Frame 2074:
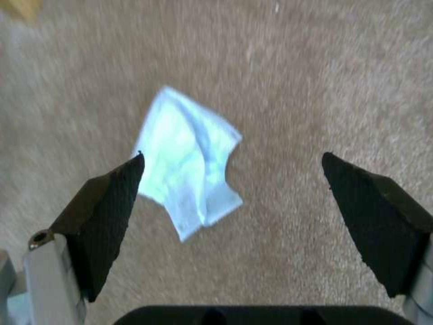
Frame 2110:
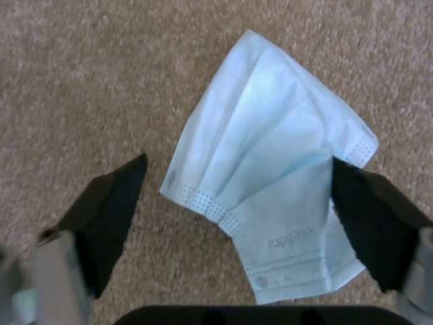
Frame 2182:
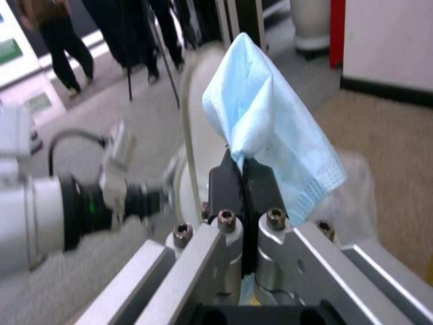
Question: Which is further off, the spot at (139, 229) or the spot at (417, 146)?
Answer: The spot at (139, 229)

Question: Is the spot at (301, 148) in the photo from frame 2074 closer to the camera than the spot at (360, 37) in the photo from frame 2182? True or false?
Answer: True

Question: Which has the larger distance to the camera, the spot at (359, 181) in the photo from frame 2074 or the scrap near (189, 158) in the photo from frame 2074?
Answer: The scrap near (189, 158) in the photo from frame 2074

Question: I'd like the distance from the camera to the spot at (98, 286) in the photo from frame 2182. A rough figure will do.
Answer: About 28 inches

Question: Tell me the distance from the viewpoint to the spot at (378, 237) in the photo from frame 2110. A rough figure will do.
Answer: About 3 inches

